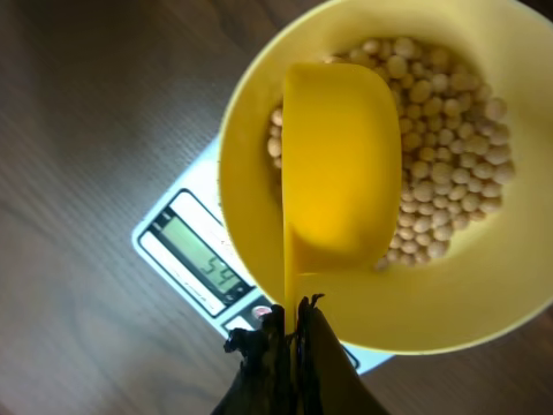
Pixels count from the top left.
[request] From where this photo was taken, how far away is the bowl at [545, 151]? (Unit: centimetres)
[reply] 12.3 cm
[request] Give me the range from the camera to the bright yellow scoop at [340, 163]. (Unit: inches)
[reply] 3.6 in
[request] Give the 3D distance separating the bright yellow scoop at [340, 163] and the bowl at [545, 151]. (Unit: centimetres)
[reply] 8.2 cm
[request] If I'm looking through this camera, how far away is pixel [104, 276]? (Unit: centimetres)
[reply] 25.8 cm
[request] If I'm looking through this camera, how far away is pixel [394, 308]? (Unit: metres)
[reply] 0.148 m
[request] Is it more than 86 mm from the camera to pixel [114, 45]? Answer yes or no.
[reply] yes
